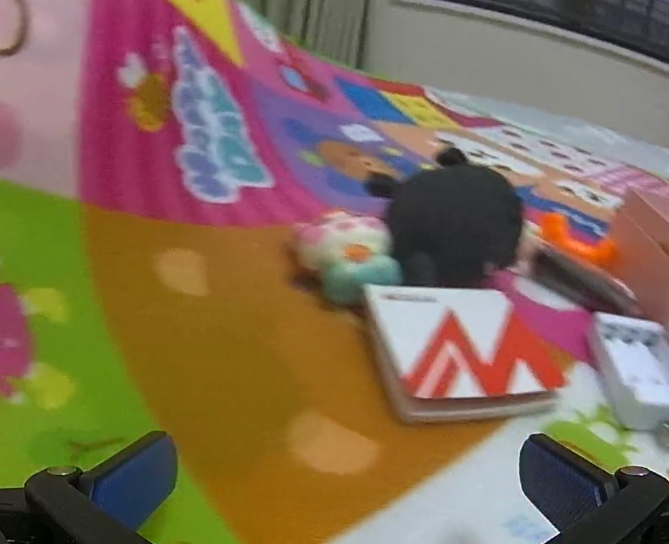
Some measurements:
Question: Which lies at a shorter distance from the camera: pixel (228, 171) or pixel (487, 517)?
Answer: pixel (487, 517)

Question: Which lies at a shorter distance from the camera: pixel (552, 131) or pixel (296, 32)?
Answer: pixel (552, 131)

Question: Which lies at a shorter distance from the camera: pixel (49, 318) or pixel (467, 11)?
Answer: pixel (49, 318)

